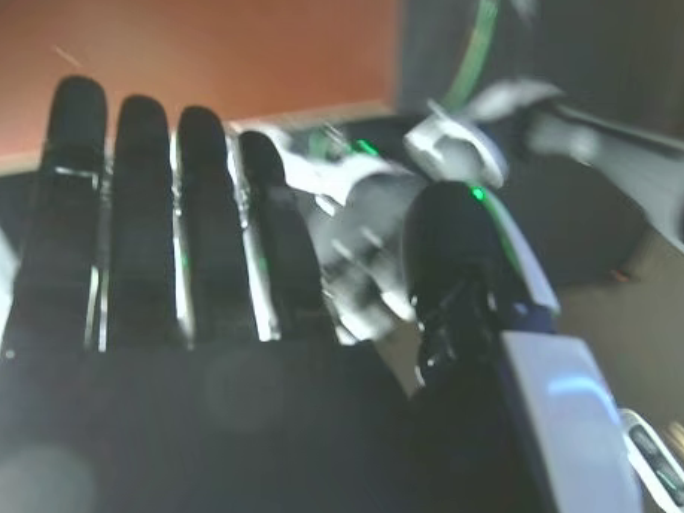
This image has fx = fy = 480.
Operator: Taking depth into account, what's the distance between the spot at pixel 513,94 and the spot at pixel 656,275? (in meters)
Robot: It comes to 1.073 meters.
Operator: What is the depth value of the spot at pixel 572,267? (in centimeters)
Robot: I'd say 130.6 centimeters.
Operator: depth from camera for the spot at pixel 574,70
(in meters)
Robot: 0.957 meters from the camera.
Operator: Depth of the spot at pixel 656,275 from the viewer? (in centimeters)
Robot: Around 136.2 centimeters.
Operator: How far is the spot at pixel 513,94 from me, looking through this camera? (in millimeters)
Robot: The camera is 570 millimeters from the spot at pixel 513,94.
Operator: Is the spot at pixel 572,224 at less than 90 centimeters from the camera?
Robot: Nope
